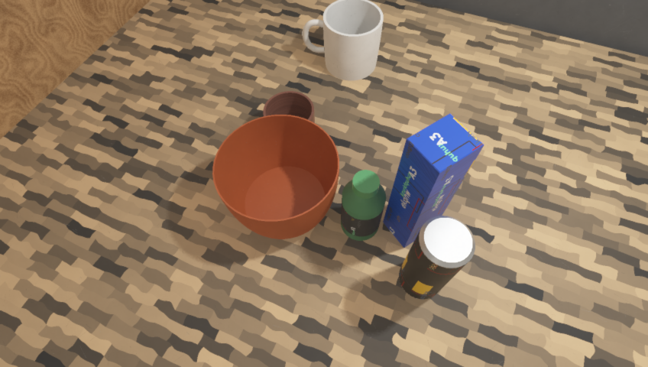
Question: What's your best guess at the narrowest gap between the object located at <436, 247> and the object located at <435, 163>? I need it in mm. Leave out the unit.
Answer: 16

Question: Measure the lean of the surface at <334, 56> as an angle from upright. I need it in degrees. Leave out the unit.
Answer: 1

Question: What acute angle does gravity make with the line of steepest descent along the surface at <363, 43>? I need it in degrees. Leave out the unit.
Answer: 0

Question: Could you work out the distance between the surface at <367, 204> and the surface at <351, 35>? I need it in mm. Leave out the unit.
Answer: 286

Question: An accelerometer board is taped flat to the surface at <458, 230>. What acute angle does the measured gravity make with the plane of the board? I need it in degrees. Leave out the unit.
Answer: 90

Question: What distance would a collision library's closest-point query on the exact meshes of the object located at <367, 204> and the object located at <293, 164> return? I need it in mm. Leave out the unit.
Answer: 8

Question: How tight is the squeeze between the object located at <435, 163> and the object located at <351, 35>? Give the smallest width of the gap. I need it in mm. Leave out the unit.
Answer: 246

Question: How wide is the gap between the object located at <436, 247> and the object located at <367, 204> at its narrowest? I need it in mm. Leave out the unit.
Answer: 52

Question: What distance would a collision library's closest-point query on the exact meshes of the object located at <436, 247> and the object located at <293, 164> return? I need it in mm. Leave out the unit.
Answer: 106

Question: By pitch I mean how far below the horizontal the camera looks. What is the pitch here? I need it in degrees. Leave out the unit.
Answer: 60

